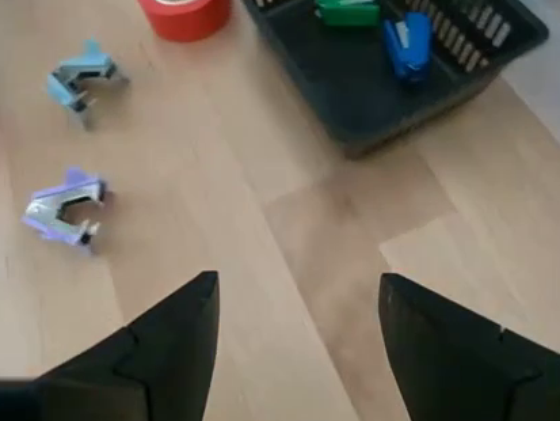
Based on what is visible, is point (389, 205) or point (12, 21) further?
point (12, 21)

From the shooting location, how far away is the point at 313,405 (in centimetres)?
21.0

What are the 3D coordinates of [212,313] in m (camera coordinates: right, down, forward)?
(-0.014, 0.021, 0.091)

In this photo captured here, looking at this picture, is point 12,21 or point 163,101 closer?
point 163,101

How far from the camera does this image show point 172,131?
279mm

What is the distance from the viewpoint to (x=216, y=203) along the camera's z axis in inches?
10.10

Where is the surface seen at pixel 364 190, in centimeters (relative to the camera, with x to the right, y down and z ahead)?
(4.7, -1.1, 24.9)

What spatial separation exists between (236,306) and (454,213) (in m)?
0.13

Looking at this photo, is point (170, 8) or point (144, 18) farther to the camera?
point (144, 18)

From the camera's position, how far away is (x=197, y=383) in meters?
0.08

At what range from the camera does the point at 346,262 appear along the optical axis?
235 millimetres

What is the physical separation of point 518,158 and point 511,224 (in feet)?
0.13

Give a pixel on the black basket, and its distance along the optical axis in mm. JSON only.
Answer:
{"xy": [373, 76], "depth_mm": 275}

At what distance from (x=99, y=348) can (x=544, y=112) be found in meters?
0.26

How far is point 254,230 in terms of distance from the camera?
248 mm

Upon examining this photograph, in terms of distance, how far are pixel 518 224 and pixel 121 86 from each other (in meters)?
0.26

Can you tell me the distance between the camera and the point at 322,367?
217mm

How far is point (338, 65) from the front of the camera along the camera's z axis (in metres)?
0.28
